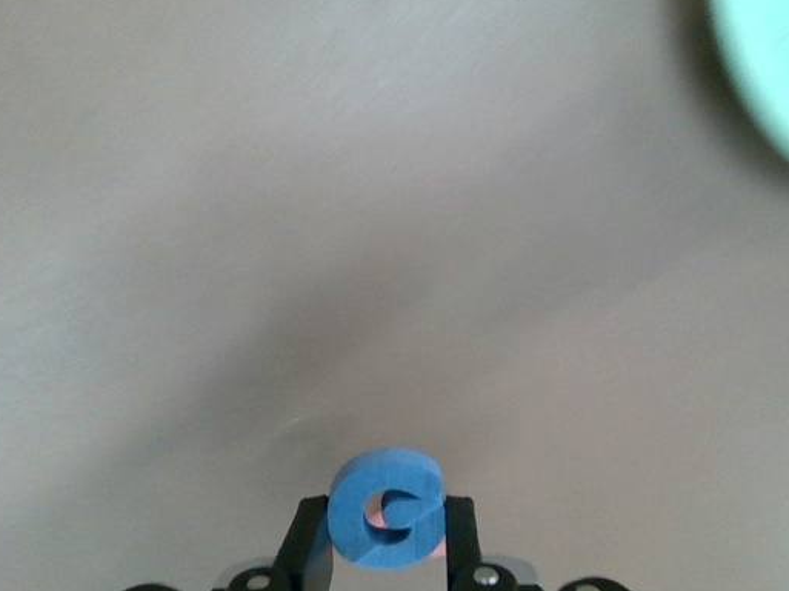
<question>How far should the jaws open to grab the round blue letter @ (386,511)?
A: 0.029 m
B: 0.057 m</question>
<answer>A</answer>
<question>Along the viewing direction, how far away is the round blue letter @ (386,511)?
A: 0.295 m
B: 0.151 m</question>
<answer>B</answer>
